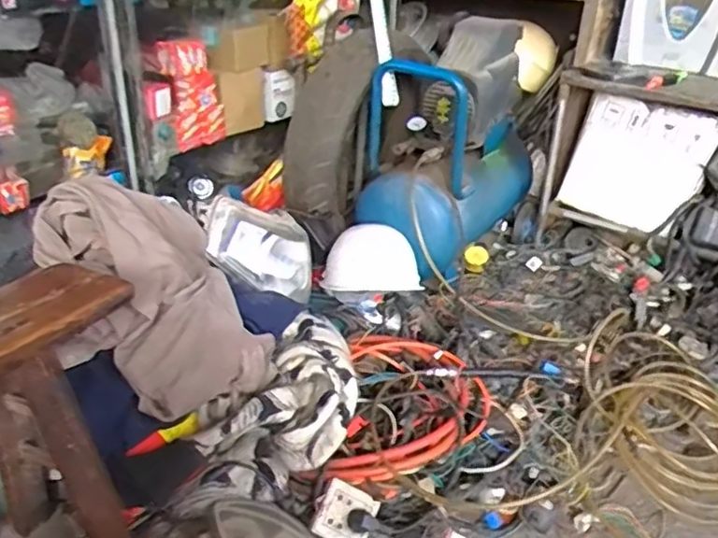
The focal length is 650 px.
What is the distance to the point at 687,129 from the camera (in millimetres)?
1554

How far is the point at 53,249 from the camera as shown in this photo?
48.71 inches

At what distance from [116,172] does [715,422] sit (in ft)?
4.313

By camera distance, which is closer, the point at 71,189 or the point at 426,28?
the point at 71,189

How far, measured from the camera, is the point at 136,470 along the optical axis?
1.007m

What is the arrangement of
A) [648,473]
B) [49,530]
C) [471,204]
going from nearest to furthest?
1. [49,530]
2. [648,473]
3. [471,204]

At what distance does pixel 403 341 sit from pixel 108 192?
62.8 cm

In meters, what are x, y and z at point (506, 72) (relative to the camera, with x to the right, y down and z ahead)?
(0.377, -0.504, 1.669)

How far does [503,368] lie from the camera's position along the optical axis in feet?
4.247

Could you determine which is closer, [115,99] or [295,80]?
[115,99]

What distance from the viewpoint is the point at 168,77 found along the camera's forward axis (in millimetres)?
1380

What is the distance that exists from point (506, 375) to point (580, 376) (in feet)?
0.485

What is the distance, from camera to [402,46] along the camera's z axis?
154.2 cm

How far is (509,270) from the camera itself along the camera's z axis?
1.674 m

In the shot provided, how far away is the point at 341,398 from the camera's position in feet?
3.364

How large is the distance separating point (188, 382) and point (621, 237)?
48.32 inches

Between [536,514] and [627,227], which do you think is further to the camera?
[627,227]

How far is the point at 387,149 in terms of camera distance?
1625 mm

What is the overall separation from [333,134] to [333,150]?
0.037 metres

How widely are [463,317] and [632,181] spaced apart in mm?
620

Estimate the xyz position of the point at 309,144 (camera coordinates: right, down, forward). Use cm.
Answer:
(-11.1, -28.2, 147.4)

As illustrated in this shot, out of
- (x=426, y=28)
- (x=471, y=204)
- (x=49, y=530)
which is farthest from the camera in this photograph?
(x=426, y=28)

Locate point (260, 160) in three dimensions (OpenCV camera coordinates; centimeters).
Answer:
(-28.2, -31.2, 186.8)
